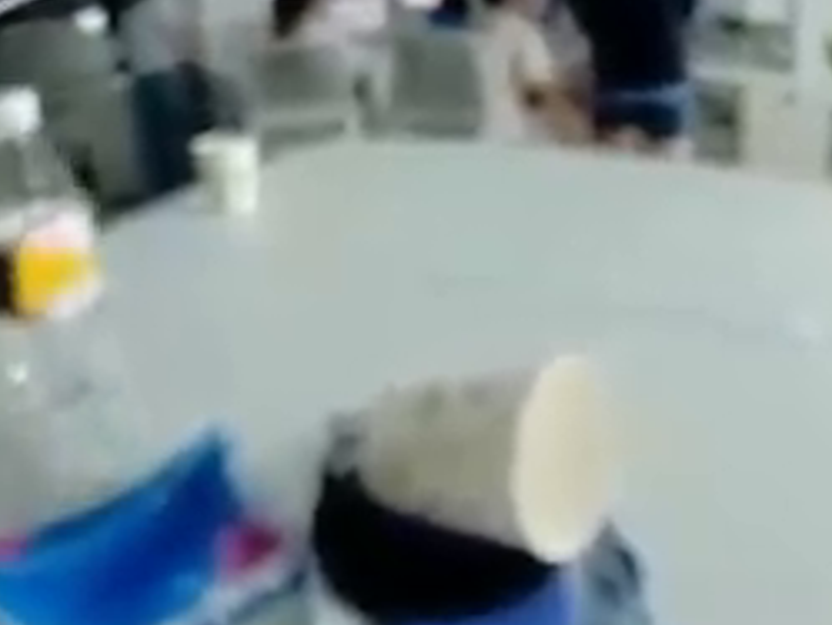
* **approx. length of the paper cup at column 499, row 459:** 3.5 in
* **width (the paper cup at column 499, row 459):** 2.2 in
* **far object the bottle at column 31, row 218 vs the paper cup at column 499, row 459:** the bottle
* **the blue tissue pack at column 98, row 599 range from camera:** 10.6 in
